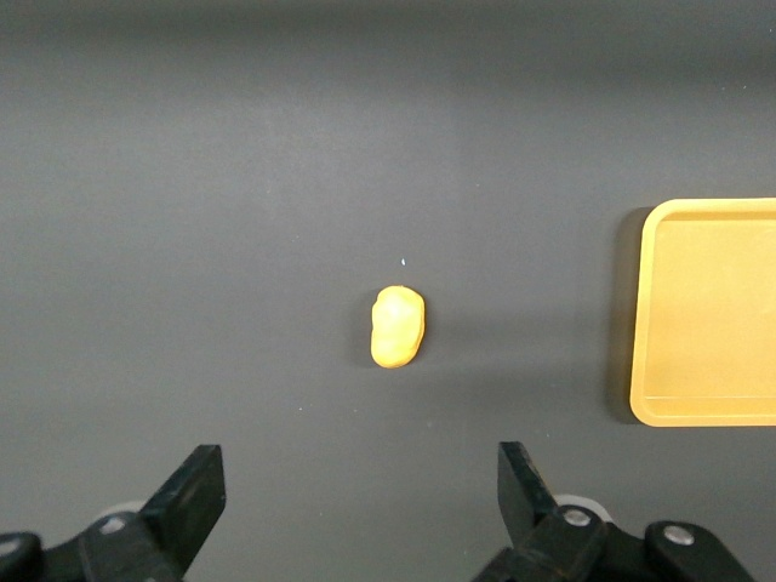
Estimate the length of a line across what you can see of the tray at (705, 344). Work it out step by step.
Actual span ≈ 25.8 cm
Opposite edges: (703, 199), (703, 424)
Apparent span = 424 - 199 = 225 px
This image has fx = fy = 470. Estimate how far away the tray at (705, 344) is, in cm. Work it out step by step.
Distance = focal length * actual span / apparent span = 470 * 25.8 / 225 = 53.9 cm
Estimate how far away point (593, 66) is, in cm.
50.6
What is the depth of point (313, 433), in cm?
57.2
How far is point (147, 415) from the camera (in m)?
0.570
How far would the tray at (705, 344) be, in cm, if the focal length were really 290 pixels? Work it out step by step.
Distance = focal length * actual span / apparent span = 290 * 25.8 / 225 = 33.3 cm
